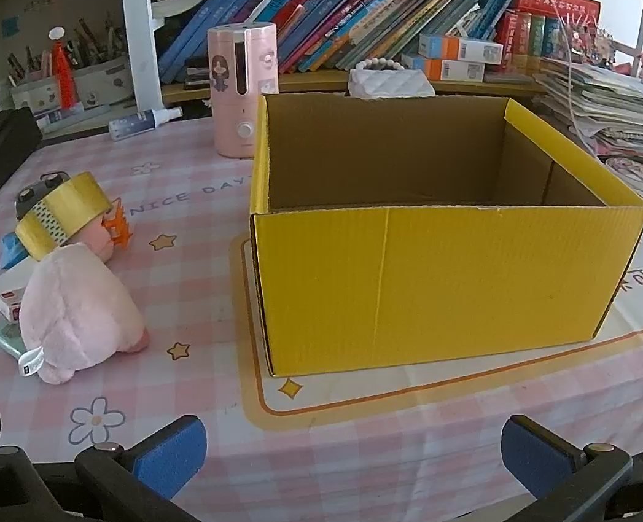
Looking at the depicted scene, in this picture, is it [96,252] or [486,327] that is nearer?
[486,327]

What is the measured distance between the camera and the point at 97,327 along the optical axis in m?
0.253

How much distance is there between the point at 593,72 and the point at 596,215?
557 mm

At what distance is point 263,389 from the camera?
0.274 meters

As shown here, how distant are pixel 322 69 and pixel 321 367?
2.116ft

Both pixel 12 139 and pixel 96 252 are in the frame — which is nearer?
pixel 96 252

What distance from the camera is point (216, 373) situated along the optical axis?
285 mm

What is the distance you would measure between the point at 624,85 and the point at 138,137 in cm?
74.9

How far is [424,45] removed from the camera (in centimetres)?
73.6

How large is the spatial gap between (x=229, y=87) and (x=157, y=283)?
26.2 cm

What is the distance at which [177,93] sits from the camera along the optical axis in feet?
2.278

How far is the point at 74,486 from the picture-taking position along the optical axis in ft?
0.244

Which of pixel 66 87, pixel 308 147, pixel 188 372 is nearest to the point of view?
pixel 188 372

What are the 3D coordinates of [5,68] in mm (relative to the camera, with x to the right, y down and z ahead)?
(-703, -447, 776)

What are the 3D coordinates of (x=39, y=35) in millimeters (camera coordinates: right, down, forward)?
(-623, -512, 785)

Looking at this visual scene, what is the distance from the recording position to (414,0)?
0.715 metres

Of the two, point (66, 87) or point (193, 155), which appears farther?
point (66, 87)

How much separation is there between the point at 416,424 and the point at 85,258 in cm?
23.5

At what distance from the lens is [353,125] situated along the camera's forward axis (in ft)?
1.404

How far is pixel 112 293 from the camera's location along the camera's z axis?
0.870ft

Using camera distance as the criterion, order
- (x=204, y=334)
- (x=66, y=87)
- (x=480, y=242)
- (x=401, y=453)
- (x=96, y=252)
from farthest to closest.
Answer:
(x=66, y=87) > (x=96, y=252) > (x=204, y=334) > (x=401, y=453) > (x=480, y=242)

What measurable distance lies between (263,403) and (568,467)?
20.7 centimetres

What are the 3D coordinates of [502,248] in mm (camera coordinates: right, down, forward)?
(99, -8, 240)
